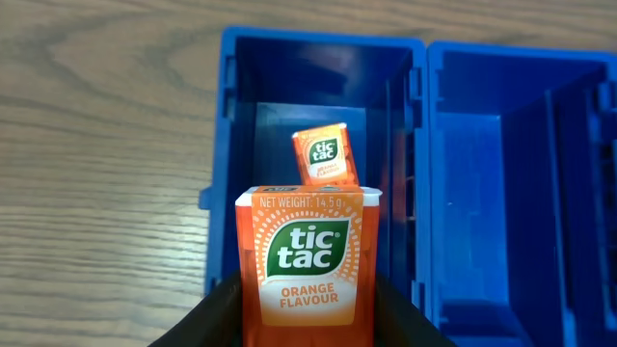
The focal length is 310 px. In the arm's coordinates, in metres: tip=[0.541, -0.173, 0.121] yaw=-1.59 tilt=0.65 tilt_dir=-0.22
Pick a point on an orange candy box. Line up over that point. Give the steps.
Orange candy box: pixel (308, 265)
Where the gripper would land: (302, 290)
Offset right in the image ≈ -0.001 m
Offset up in the image ≈ 0.010 m
Image right, in the arm's axes = (cos(yaw), sin(yaw)) = (cos(-1.59), sin(-1.59)) = (-0.019, -1.000)
Image up, in the arm's axes = (-sin(yaw), cos(yaw)) = (1.000, -0.019)
Move = offset right * image right + offset up * image up = -0.001 * (-0.019, -1.000) + 0.010 * (1.000, -0.019) = (0.010, 0.001) m
Goal = tip + move = (0.541, -0.173) + (0.010, 0.001) = (0.551, -0.172) m
Distance to move = sqrt(0.010^2 + 0.001^2) = 0.010 m
Lined up already (within 0.02 m)? 0.010 < 0.02, so yes
